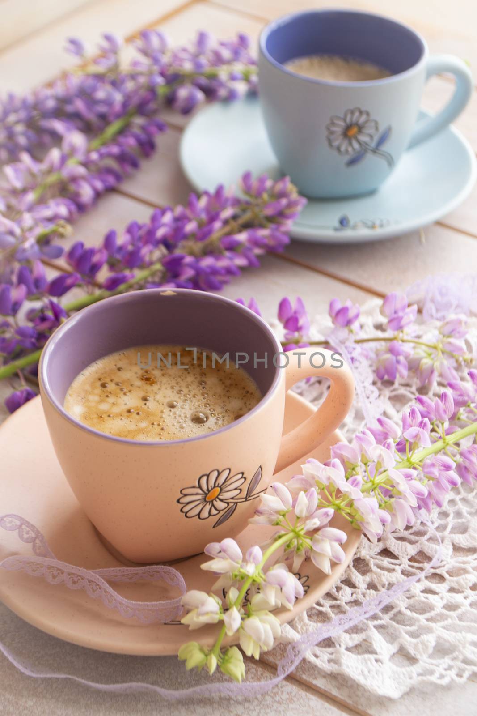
**Next, the distance between the peach coffee cup at 192,467 and the lilac cup rim at 139,297.**
Measured point to point, the peach coffee cup at 192,467 and the lilac cup rim at 139,297 are 0.084 m apart.

**What distance separates the lilac cup rim at 139,297 from the camera?**
Seen from the camera, the lilac cup rim at 139,297 lies at a depth of 0.452 m.

**Checking: how far is the point at 223,493 from my camera right now?**
Along the camera's viewing axis, the point at 223,493 is 0.409 m out.

